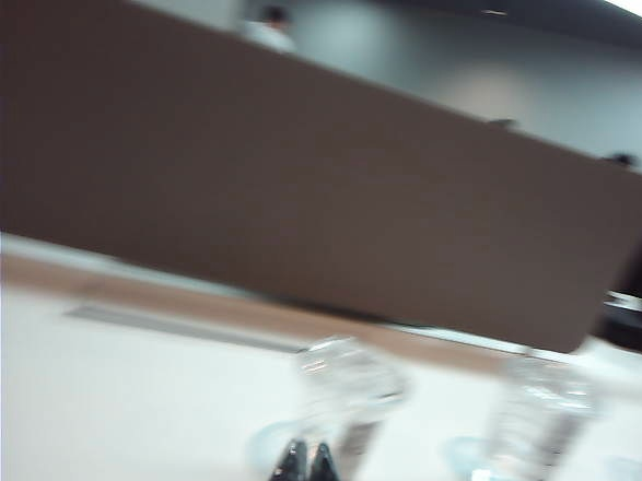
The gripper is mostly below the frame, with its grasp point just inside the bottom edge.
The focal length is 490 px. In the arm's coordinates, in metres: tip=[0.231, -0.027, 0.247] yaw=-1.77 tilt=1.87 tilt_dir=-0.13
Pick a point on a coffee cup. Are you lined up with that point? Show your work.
Coffee cup: pixel (534, 429)
Going straight down, the gripper lands: below the picture
Error right in the picture ~ 0.203 m
Error up in the picture ~ 0.318 m
Picture right, in the arm's axes = (cos(yaw), sin(yaw)) = (cos(-1.77), sin(-1.77)) = (-0.198, -0.980)
Picture up, in the arm's axes = (-sin(yaw), cos(yaw)) = (0.980, -0.198)
Move = error right * picture right + error up * picture up = 0.203 * (-0.198, -0.980) + 0.318 * (0.980, -0.198) = (0.271, -0.262) m
Goal = tip + move = (0.231, -0.027) + (0.271, -0.262) = (0.502, -0.289) m
Length of the move = sqrt(0.271**2 + (-0.262)**2) = 0.377 m
Lined up (within 0.02 m)? 0.377 >= 0.02, so no
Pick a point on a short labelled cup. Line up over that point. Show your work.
Short labelled cup: pixel (347, 398)
Going straight down, the gripper lands: below the picture
Error right in the picture ~ 0.031 m
Error up in the picture ~ 0.272 m
Picture right, in the arm's axes = (cos(yaw), sin(yaw)) = (cos(-1.77), sin(-1.77)) = (-0.198, -0.980)
Picture up, in the arm's axes = (-sin(yaw), cos(yaw)) = (0.980, -0.198)
Move = error right * picture right + error up * picture up = 0.031 * (-0.198, -0.980) + 0.272 * (0.980, -0.198) = (0.260, -0.084) m
Goal = tip + move = (0.231, -0.027) + (0.260, -0.084) = (0.491, -0.111) m
Length of the move = sqrt(0.260**2 + (-0.084)**2) = 0.273 m
Lined up to begin with (within 0.02 m)? 0.273 >= 0.02, so no
